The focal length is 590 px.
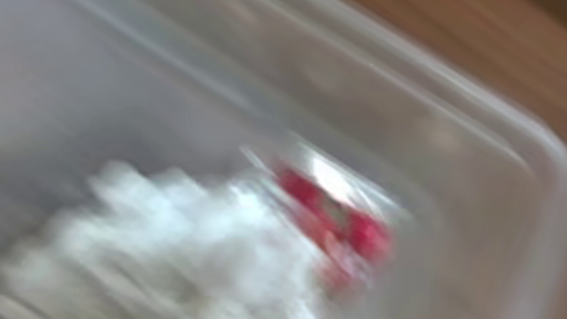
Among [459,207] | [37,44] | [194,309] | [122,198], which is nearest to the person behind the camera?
[194,309]

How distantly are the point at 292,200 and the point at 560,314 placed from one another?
0.154m

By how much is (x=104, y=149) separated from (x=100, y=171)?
11mm

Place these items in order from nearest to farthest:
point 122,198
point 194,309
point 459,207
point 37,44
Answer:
1. point 194,309
2. point 122,198
3. point 37,44
4. point 459,207

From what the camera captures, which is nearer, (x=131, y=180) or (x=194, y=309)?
(x=194, y=309)

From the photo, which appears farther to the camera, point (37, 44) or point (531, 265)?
point (531, 265)

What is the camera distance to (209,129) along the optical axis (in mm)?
294

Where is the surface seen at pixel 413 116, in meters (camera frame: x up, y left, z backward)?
(0.017, -0.050, -0.242)

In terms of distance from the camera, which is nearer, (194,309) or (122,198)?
(194,309)

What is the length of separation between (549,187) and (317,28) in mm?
95

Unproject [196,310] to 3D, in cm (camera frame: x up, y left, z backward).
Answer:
(-6.0, 3.5, -23.2)

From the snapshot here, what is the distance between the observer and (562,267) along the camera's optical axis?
1.058ft

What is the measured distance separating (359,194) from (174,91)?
0.105m

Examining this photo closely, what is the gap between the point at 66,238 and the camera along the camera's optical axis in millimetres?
247

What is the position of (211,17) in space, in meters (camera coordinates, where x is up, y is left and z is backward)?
(0.069, 0.036, -0.284)

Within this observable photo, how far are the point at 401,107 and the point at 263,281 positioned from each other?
0.089 metres

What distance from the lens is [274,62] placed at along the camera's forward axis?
28.7 centimetres

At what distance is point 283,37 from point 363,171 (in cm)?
8.3

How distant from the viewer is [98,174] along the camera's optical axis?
27.5 cm

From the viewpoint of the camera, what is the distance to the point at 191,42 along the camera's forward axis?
296 millimetres

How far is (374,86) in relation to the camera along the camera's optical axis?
241mm

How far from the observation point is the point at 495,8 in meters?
0.355

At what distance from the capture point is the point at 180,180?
28.3 cm
